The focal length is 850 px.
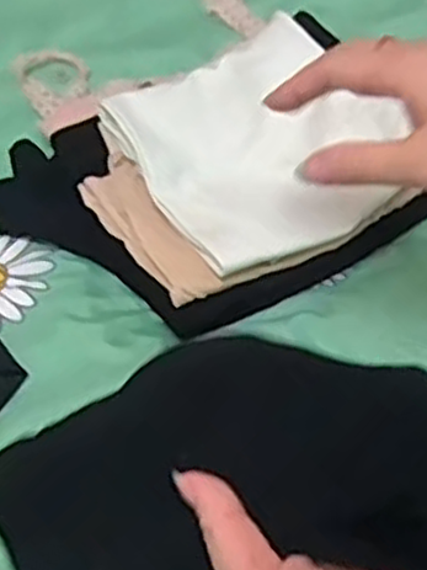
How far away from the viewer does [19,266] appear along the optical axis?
0.598 metres

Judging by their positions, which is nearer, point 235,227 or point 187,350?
point 187,350

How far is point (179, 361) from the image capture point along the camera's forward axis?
0.408 meters

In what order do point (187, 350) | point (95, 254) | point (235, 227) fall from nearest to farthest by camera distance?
point (187, 350)
point (235, 227)
point (95, 254)

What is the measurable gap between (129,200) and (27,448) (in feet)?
0.767

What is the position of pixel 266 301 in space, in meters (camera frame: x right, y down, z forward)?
(0.035, 0.011, 0.560)

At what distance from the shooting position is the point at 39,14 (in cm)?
74.5

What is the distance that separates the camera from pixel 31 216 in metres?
0.616

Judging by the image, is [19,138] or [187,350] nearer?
[187,350]

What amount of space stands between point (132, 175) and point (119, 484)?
260mm

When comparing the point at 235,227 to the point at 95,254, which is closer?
the point at 235,227

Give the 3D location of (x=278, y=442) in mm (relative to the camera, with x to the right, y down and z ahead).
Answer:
(28, 67, 359)

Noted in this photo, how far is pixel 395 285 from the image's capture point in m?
0.573

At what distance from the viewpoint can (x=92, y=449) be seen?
1.237 ft

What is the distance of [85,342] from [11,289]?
0.071 metres

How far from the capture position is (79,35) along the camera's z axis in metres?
0.732

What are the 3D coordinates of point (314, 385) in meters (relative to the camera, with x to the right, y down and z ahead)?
(0.045, 0.045, 0.375)

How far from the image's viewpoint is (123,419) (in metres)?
0.387

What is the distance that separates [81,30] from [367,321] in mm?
369

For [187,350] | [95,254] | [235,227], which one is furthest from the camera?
[95,254]

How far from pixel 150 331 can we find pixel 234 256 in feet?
0.264

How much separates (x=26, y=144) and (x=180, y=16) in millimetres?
197

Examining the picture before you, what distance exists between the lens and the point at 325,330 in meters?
0.548
